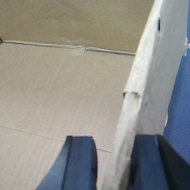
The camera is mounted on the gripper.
farther from camera: point 95,116 or point 176,188?
1) point 176,188
2) point 95,116
2

Would the carton at 51,88 be more than 0.8 meters from the camera in this shot?
1) Yes
2) No
2

Camera-to-point 185,38 range?
1) 0.287 meters
2) 0.176 meters
3) 0.467 meters
1

Please report the distance between the lens and point 7,176.
1) 0.650 meters
2) 0.144 meters
3) 0.068 meters
4) 0.306 meters
4

Nearer to camera: point 140,2, or point 149,162?
1) point 149,162
2) point 140,2
1

How distant is point 95,116 from the carton at 51,88?
1) 0.131 meters
2) 0.083 meters
2

